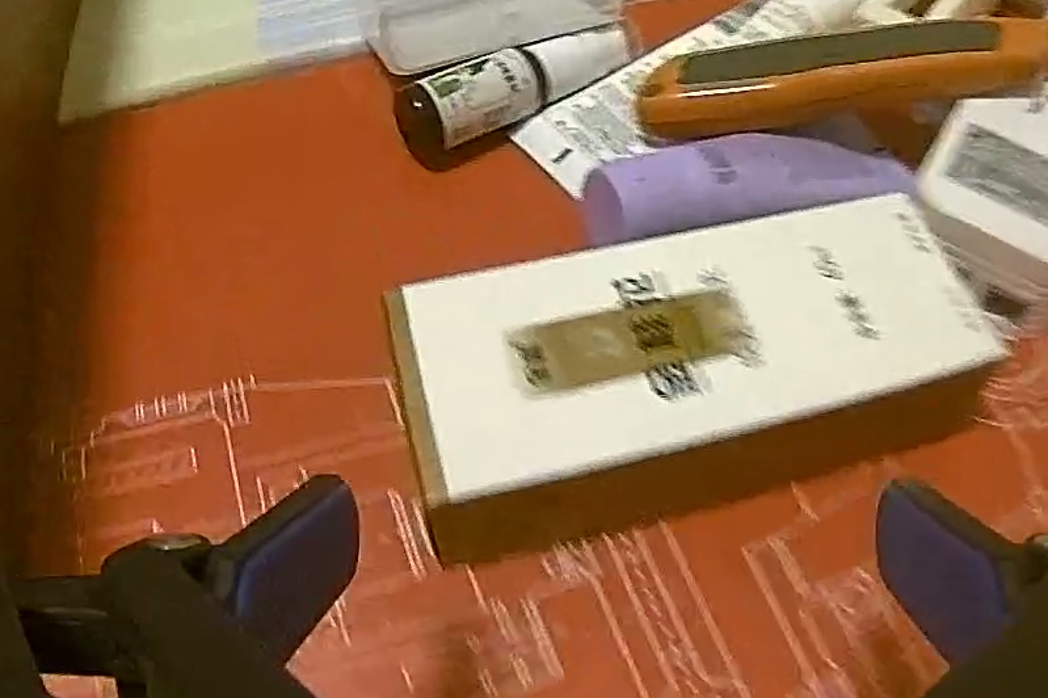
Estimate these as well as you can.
If the robot finishes with the dark bottle seen at (501, 91) and moves on to the white plug-in router, is its sideways motion in the image to the left or right?
Answer: right
Of two statements, 'the purple tube is left of the centre' and 'the purple tube is right of the centre', which is true, the second or the first?
Answer: the second
If you removed whichever of the purple tube or the dark bottle seen at (501, 91) is further left in the image, which would remain?
Answer: the purple tube
Sweeping your gaze down the frame from its upper edge, which would you notice first, the dark bottle seen at (501, 91) or the white plug-in router?
Answer: the dark bottle
